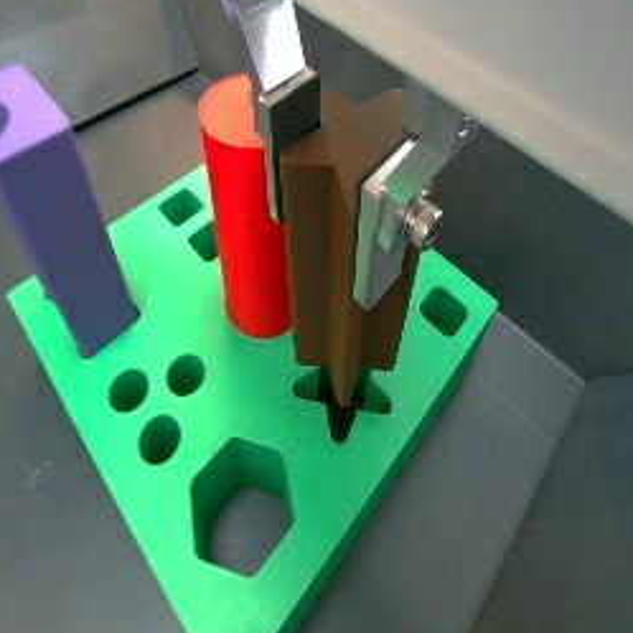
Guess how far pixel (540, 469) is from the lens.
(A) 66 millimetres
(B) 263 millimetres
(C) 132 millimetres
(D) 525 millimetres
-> (B) 263 millimetres
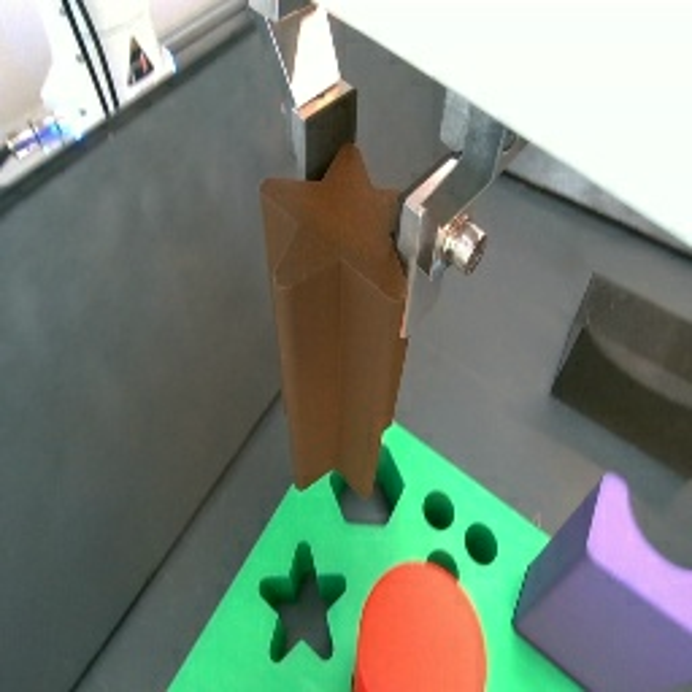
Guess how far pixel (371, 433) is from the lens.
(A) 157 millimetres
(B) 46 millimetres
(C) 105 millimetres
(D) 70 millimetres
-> (A) 157 millimetres
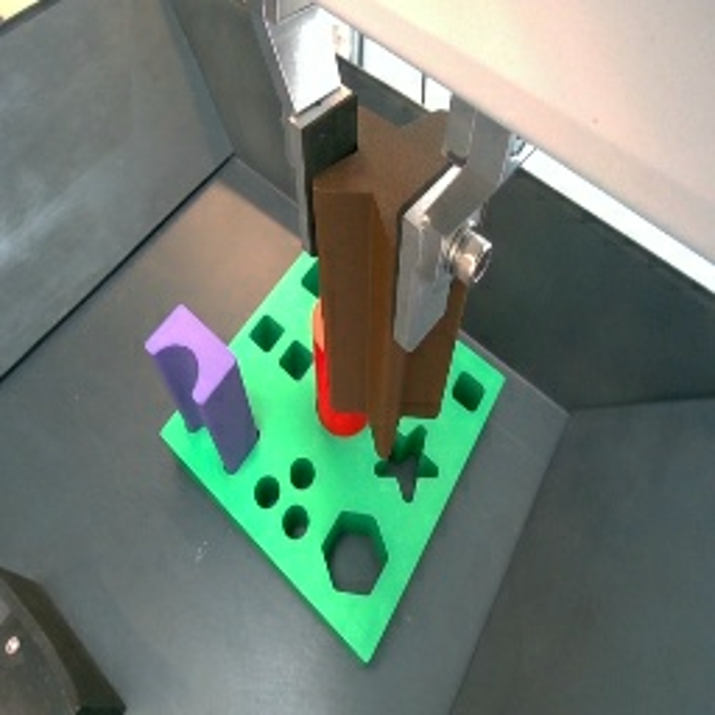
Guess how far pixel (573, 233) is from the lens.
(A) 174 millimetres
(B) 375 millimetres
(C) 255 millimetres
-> (B) 375 millimetres
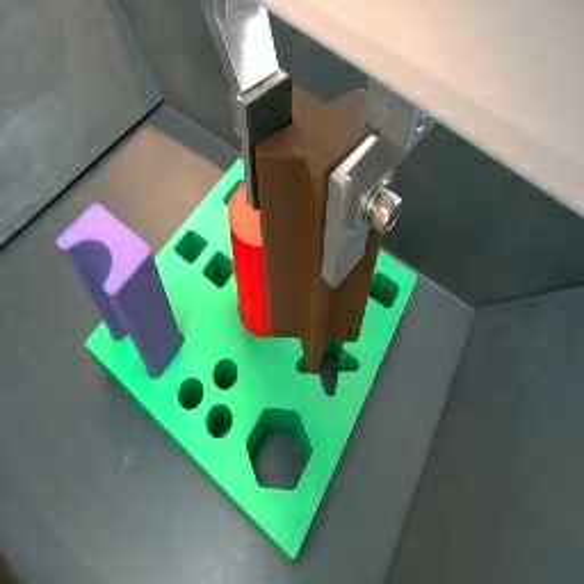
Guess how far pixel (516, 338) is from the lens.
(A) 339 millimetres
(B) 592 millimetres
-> (A) 339 millimetres
